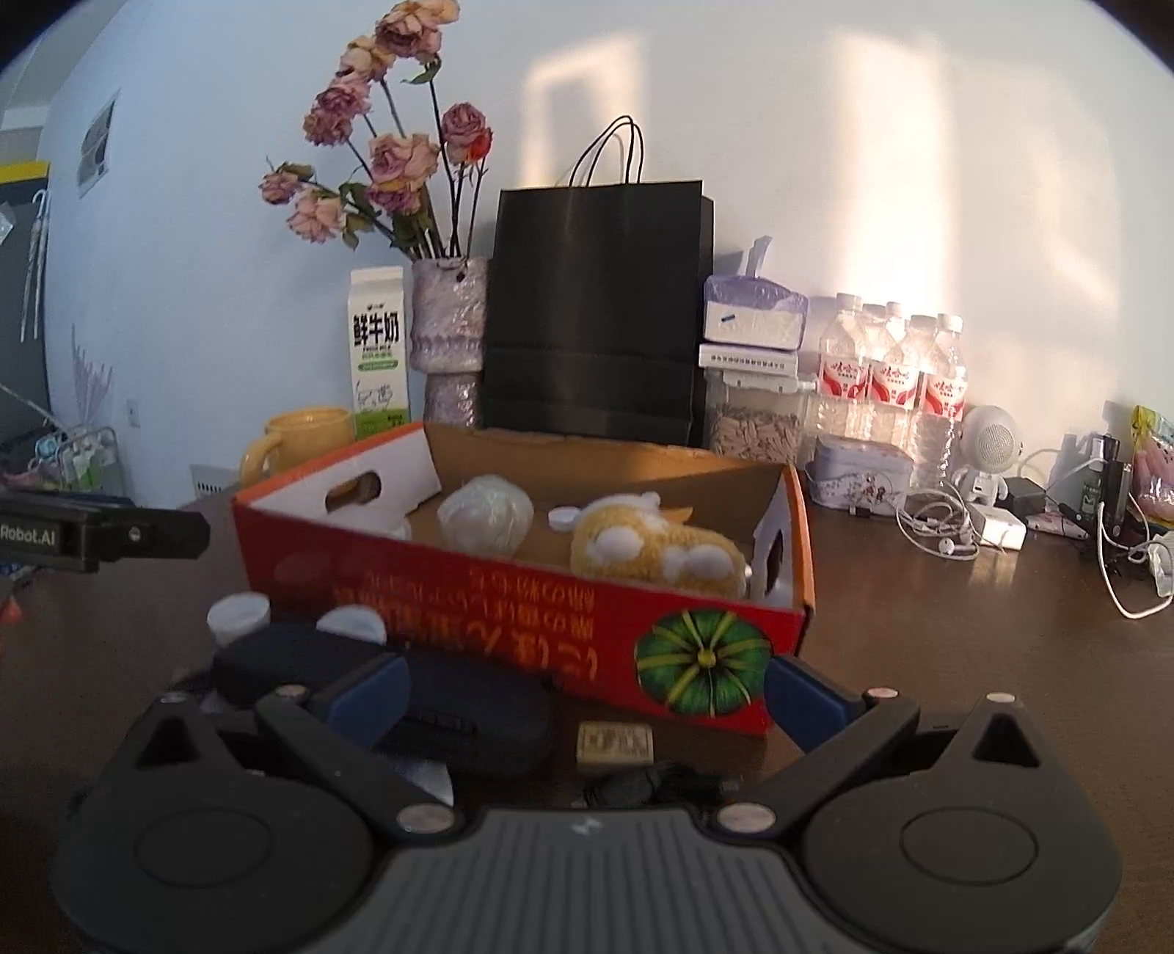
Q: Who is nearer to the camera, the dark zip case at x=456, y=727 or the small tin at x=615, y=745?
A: dark zip case
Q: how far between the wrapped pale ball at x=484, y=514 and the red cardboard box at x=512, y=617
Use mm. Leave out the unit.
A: 119
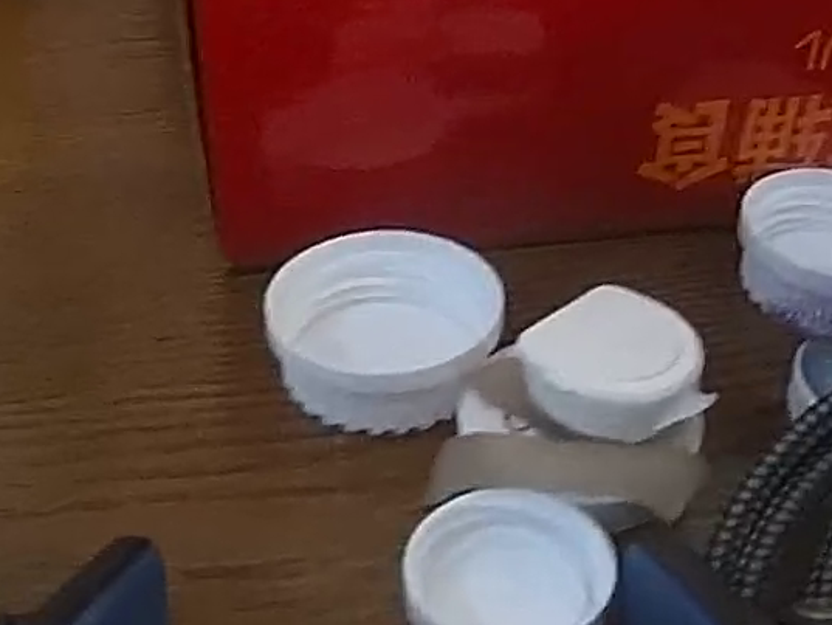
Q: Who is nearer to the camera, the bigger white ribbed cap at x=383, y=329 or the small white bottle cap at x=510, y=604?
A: small white bottle cap
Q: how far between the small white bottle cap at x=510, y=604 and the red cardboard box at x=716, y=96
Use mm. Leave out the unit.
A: 117
